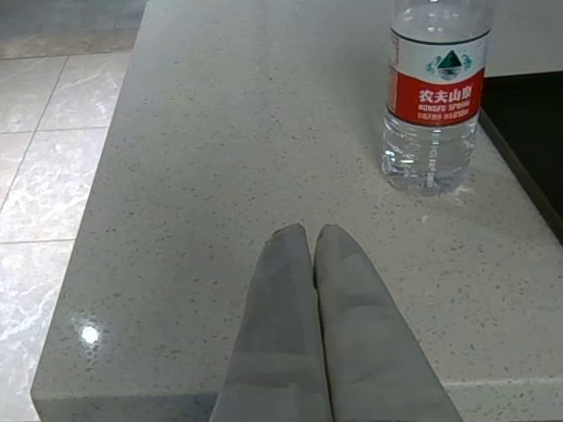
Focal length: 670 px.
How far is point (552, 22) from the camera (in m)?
0.74
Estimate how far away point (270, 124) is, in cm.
61.0
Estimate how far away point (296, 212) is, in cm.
50.9
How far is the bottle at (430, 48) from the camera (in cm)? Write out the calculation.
True size ≈ 6.3 cm
Edges: (391, 45), (486, 54)
Size in pixels = sqrt((486 - 391)^2 + (54 - 45)^2) = 95 px
Distance = focal length * true size / size in pixels = 670 * 6.3 / 95 = 44.4 cm
